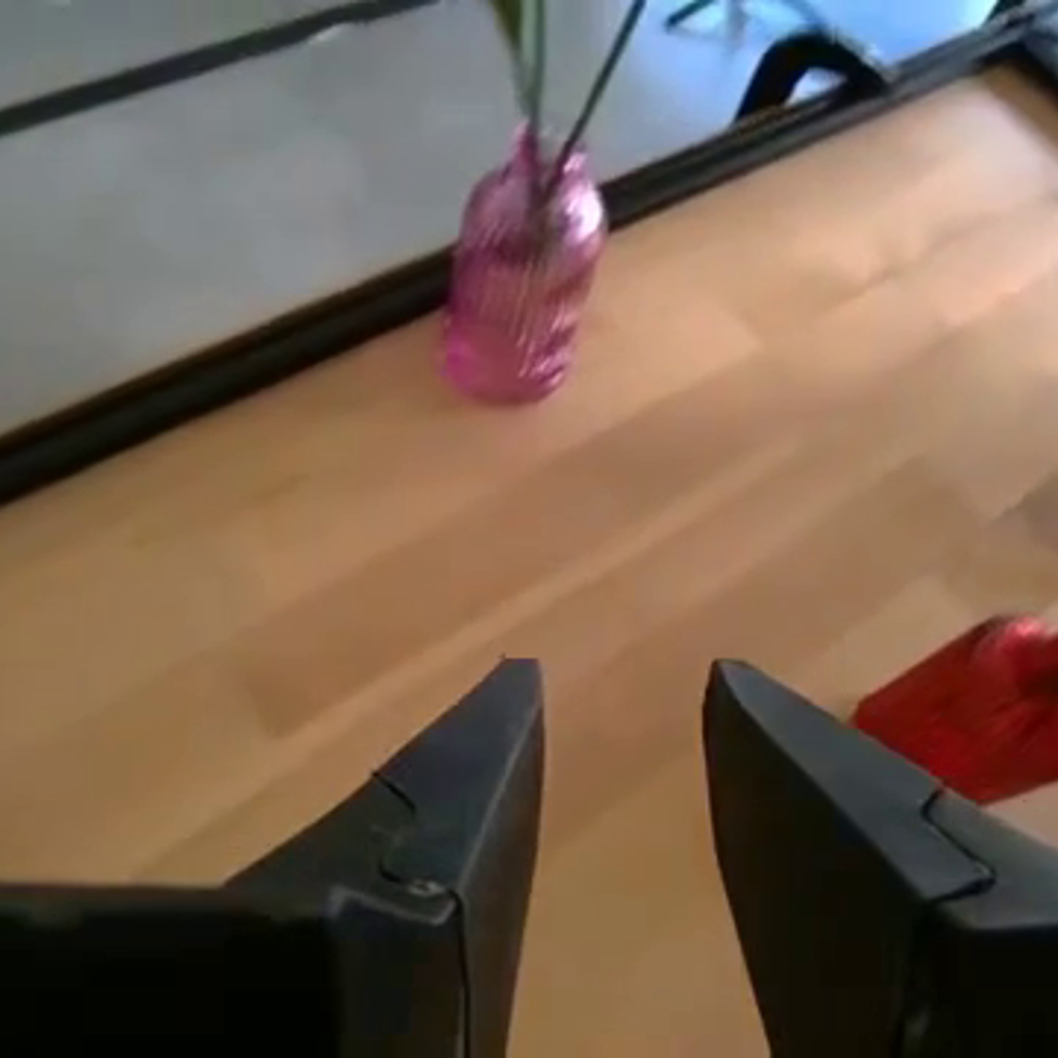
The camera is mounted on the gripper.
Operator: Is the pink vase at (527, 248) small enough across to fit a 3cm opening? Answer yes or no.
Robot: no
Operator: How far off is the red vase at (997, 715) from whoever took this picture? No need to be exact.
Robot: approximately 33cm
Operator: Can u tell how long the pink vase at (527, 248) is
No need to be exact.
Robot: approximately 12cm
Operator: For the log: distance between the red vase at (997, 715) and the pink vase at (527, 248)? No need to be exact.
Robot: approximately 25cm
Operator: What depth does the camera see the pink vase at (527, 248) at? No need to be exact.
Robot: approximately 38cm
